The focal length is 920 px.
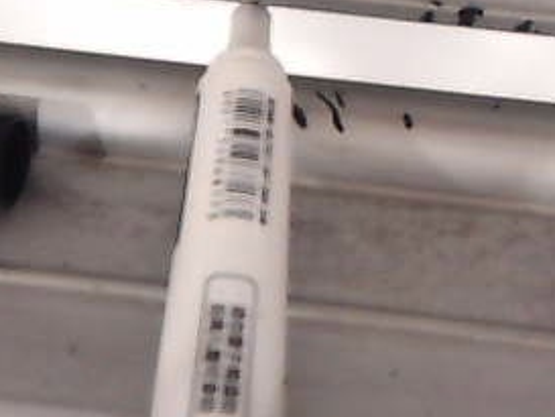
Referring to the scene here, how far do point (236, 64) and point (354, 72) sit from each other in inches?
0.93

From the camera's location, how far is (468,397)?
0.13 metres

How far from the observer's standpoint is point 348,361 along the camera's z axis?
13.2cm

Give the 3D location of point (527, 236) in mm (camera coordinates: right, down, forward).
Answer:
(40, 4, 147)

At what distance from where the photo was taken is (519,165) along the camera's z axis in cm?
15.2

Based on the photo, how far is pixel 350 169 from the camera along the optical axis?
15.2 cm

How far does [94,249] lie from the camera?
0.14m

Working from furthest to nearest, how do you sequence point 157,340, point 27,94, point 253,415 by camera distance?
point 27,94 > point 157,340 > point 253,415

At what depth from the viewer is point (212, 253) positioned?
0.12 meters

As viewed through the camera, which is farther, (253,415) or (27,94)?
(27,94)

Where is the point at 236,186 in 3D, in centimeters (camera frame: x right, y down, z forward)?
(-0.5, -0.3, 12.3)

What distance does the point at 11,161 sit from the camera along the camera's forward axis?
0.14 meters

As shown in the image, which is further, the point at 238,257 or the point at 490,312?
the point at 490,312

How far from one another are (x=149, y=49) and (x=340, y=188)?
0.132ft

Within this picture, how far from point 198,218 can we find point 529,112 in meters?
0.07

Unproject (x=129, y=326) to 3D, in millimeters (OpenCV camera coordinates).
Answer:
(-21, 17, 134)

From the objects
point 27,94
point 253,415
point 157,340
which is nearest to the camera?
point 253,415

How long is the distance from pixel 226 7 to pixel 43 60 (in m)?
0.03

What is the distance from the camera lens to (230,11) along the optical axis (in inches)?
5.88

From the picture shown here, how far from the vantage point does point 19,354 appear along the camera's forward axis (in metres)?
0.13

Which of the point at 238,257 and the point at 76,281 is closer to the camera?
the point at 238,257

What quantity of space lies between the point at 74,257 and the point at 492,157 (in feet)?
0.23

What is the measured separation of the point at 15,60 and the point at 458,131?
0.08 meters
